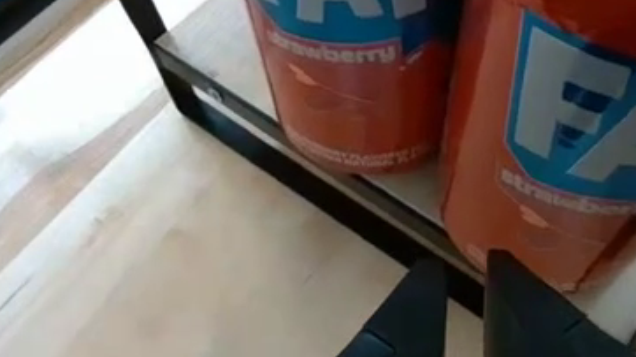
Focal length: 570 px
Which one's further back, pixel (471, 23) or pixel (303, 240)?
Answer:
pixel (303, 240)
What's the distance from my viewpoint to pixel (605, 116), in centimeters? Just the number.
Answer:
8.5
Can you tell how far pixel (294, 62) is from the camera, in centimeters? Just the number.
Answer:
13.6
